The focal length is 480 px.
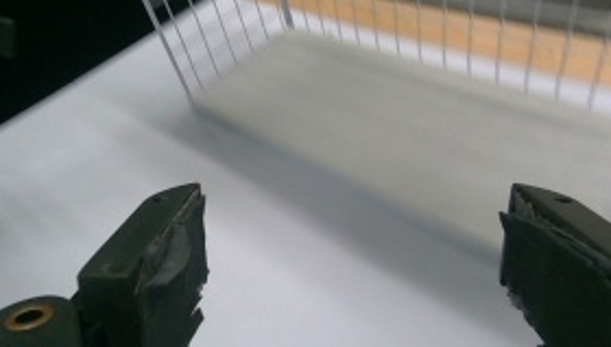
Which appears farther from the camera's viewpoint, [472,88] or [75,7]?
[75,7]

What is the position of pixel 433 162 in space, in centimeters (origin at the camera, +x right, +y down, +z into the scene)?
(9.6, -0.8, 35.5)

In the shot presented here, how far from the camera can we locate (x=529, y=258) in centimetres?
9.0

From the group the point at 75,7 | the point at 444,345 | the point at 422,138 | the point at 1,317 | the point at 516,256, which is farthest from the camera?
the point at 75,7

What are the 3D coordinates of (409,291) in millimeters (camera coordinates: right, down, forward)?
(67, 76, 301)

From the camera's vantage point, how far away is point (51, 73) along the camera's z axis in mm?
719

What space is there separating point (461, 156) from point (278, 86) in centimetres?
19.8

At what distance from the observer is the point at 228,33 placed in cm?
57.3

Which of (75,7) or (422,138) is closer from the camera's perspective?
(422,138)

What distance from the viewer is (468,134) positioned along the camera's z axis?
36.8 centimetres

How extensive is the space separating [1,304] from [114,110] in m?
0.237

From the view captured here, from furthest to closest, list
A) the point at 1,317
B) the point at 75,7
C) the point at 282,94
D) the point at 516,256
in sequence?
the point at 75,7 → the point at 282,94 → the point at 516,256 → the point at 1,317

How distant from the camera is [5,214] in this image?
1.437ft

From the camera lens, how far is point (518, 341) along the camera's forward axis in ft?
0.864

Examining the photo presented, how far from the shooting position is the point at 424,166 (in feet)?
1.163

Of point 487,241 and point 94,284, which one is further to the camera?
point 487,241

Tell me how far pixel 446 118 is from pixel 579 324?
325mm

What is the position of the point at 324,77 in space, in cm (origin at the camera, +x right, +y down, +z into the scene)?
(1.8, -9.3, 46.4)

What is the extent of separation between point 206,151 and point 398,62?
0.200m

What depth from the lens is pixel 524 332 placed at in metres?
0.266

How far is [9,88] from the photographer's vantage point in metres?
0.683

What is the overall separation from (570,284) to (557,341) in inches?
0.46

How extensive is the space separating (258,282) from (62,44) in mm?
575
